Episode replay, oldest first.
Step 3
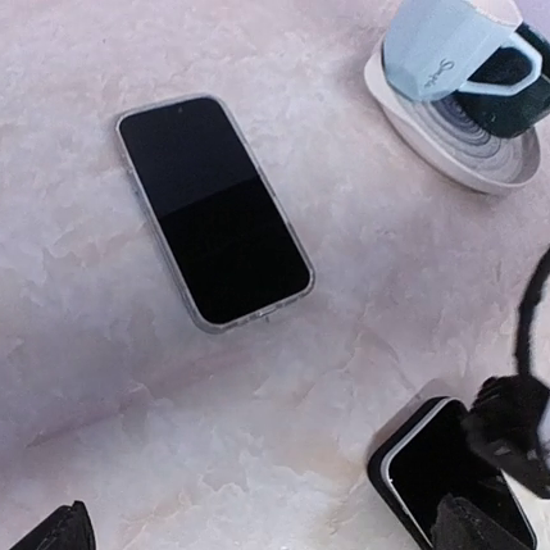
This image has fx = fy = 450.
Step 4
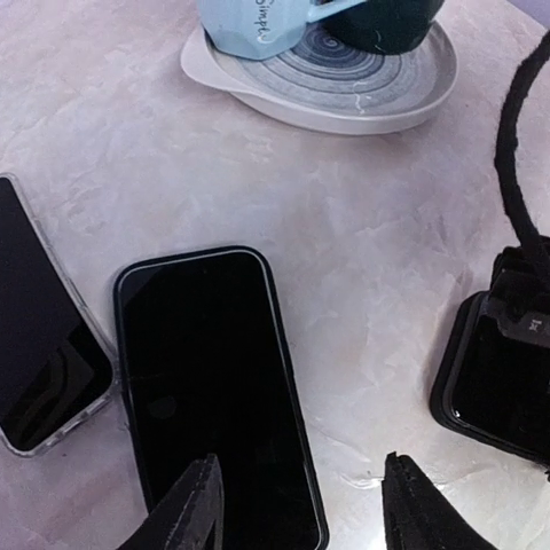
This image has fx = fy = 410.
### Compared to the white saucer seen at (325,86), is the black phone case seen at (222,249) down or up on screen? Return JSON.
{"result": "down"}

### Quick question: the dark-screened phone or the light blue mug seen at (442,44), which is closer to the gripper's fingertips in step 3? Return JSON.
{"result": "dark-screened phone"}

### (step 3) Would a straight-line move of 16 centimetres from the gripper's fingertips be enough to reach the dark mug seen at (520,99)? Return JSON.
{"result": false}

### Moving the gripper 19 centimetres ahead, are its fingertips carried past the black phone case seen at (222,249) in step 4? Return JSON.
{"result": true}

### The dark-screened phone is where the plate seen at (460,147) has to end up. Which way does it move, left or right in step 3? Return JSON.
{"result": "left"}

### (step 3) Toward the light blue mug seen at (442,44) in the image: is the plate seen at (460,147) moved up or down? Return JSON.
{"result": "up"}

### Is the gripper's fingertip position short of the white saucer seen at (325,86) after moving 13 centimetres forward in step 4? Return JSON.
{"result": true}

